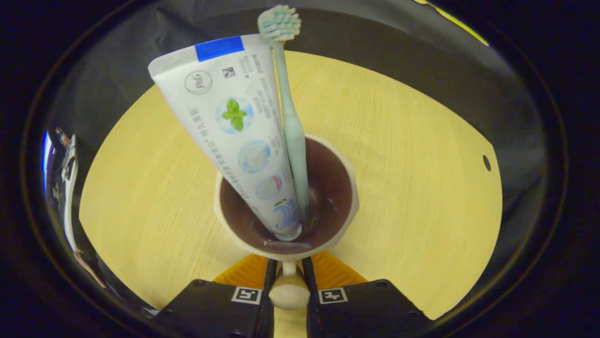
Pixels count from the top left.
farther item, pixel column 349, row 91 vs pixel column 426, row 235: pixel column 349, row 91
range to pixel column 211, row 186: 17.0 centimeters
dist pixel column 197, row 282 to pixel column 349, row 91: 32.9 centimeters
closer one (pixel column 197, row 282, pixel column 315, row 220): pixel column 197, row 282
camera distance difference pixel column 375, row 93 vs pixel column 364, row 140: 4.9 centimeters
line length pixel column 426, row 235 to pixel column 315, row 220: 15.9 centimeters
